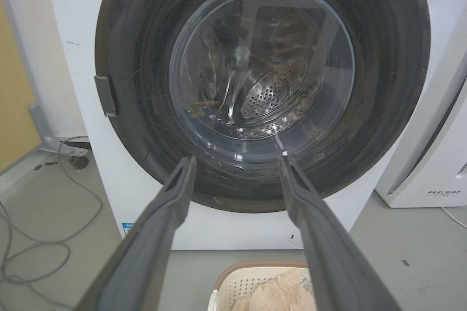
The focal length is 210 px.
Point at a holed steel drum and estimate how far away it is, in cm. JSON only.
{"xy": [269, 92], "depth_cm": 41.4}
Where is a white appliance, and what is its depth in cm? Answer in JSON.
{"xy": [464, 130], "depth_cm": 60.4}
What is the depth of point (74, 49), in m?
0.307
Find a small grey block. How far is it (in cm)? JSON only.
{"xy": [106, 95], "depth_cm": 30.8}
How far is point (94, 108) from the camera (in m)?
0.354
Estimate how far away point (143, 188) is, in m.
0.456
